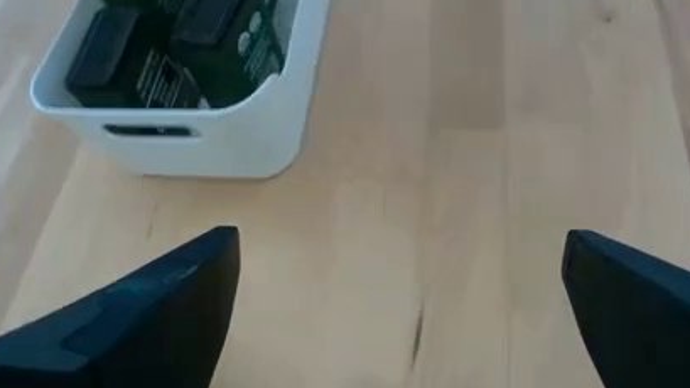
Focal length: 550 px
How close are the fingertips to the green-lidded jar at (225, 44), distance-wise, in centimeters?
The fingertips are 20.4 centimetres from the green-lidded jar at (225, 44).
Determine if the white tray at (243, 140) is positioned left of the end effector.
yes
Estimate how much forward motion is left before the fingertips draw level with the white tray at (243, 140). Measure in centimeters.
That'd be 18.3 centimetres.
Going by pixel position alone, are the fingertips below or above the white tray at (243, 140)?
The fingertips appear below the white tray at (243, 140) in the picture.
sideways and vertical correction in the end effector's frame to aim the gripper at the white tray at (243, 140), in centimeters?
Aligning the claw with the white tray at (243, 140) in the tool frame takes 6.1 centimetres to the left and 3.5 centimetres down.
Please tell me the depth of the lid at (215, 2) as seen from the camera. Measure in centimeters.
Approximately 29.4 centimetres.
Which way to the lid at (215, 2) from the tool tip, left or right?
That's left.
